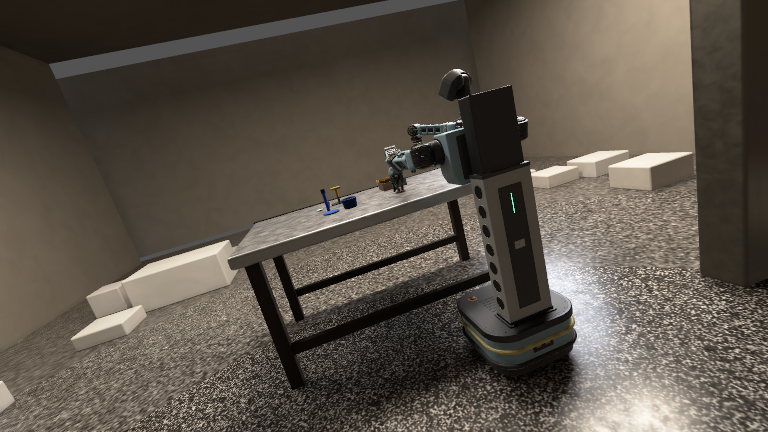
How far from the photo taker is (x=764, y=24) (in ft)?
4.32

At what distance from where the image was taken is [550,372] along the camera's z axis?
1394 mm

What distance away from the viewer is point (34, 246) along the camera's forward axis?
14.353 ft

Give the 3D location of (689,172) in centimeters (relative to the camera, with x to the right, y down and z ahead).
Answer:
(301.0, -42.9, 317.2)

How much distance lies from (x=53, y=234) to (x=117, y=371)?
377.9 cm

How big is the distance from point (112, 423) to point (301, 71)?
740.0 centimetres

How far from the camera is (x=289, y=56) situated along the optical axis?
295.58 inches

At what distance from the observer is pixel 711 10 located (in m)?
1.38

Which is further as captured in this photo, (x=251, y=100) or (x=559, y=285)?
(x=251, y=100)

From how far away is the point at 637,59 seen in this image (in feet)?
13.94

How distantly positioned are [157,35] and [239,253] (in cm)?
647.3

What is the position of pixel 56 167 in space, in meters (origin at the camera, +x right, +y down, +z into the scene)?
(-5.289, -0.783, 5.200)

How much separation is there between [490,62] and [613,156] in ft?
13.53

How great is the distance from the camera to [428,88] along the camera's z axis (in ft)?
27.59

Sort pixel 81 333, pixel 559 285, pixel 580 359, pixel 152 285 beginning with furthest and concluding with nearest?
pixel 152 285
pixel 81 333
pixel 559 285
pixel 580 359

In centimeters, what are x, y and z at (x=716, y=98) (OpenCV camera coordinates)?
(149.5, -52.8, 144.8)

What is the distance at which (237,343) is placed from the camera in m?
2.36

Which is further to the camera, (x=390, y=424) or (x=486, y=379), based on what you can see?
(x=486, y=379)

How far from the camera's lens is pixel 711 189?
5.155 ft

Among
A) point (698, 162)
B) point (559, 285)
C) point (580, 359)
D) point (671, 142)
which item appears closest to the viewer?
point (580, 359)

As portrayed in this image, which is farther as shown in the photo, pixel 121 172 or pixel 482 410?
pixel 121 172

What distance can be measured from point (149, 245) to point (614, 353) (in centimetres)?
883.3

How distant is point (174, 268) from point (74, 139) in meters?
4.47
